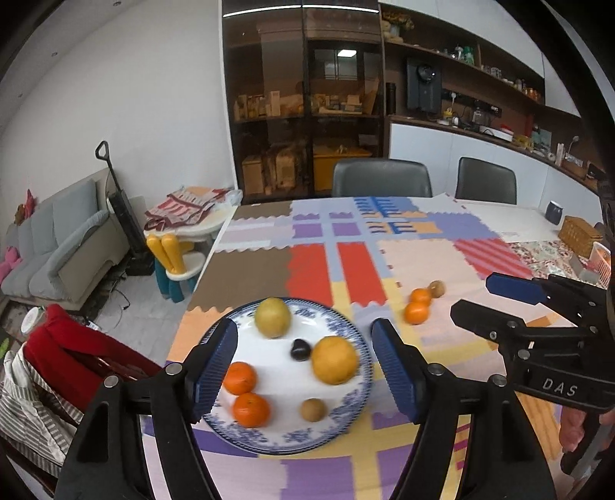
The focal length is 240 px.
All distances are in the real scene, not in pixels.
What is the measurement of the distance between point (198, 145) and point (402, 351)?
5.730 feet

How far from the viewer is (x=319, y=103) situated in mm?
1151

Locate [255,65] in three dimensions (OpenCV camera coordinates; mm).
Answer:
(-287, -1136, 1001)

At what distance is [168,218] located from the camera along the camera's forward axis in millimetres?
1174

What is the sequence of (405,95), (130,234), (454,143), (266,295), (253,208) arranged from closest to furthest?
(266,295), (253,208), (454,143), (405,95), (130,234)

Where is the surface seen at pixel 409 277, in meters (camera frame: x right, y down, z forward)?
(0.189, 0.028, 0.397)

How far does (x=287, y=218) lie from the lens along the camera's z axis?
1.990 ft

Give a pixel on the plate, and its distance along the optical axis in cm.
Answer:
[346,417], 20.4 cm

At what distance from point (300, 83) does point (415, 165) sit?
83.4 centimetres

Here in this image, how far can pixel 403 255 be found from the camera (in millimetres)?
451

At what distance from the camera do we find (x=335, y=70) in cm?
105.1

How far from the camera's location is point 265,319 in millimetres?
282

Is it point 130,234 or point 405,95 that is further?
point 130,234

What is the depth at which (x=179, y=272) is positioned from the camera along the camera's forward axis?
1224mm

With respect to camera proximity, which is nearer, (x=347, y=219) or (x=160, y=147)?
(x=347, y=219)

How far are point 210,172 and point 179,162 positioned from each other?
26.5 centimetres

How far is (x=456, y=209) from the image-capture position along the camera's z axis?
64.2 cm

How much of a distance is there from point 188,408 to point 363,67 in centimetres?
157.0
